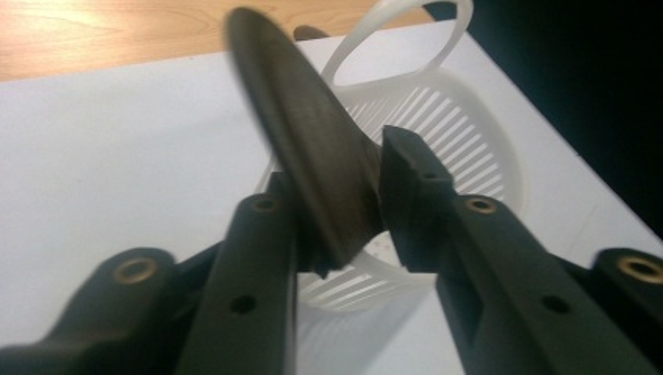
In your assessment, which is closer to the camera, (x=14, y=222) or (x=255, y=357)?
(x=255, y=357)

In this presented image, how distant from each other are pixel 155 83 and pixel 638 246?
20.17 inches

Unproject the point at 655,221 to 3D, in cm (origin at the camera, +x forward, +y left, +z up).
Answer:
(49.2, -47.4, -4.9)

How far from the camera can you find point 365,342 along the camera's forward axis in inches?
7.64

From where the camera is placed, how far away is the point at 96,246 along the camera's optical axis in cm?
16.1

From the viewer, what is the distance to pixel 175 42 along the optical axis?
266 millimetres

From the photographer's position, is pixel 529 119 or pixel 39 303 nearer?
pixel 39 303

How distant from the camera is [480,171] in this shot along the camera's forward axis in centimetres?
19.7

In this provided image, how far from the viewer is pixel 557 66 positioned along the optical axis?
0.492 meters

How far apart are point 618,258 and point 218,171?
192 mm

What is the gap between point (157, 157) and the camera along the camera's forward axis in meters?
0.196

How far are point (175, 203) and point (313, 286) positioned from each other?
0.290 feet

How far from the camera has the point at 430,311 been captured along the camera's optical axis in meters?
0.223

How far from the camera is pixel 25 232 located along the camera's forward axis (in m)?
0.152

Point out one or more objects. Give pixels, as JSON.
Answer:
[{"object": "dark scoop", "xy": [313, 133]}]

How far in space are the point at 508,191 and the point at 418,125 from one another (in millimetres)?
72

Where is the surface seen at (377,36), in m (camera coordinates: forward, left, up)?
(0.364, -0.049, 0.163)

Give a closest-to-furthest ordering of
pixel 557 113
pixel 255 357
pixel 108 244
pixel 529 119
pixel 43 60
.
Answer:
1. pixel 255 357
2. pixel 108 244
3. pixel 43 60
4. pixel 529 119
5. pixel 557 113
